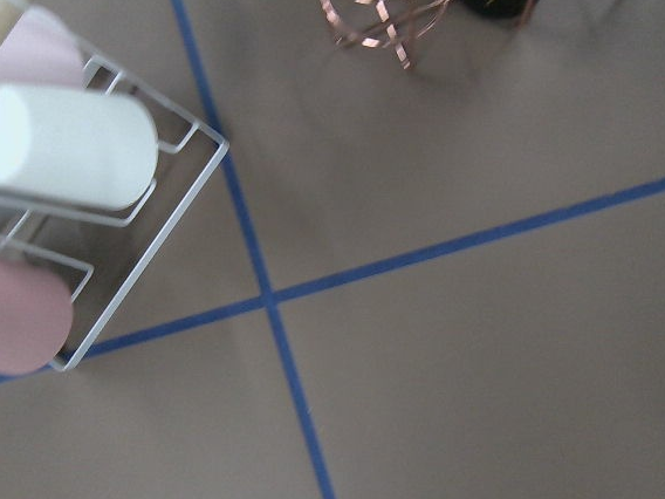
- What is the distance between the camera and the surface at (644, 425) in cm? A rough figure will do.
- Around 38 centimetres.
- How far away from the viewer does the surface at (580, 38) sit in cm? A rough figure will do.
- Around 41 centimetres.
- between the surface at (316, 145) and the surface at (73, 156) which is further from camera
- The surface at (316, 145).
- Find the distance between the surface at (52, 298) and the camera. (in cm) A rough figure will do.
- Around 36 centimetres.
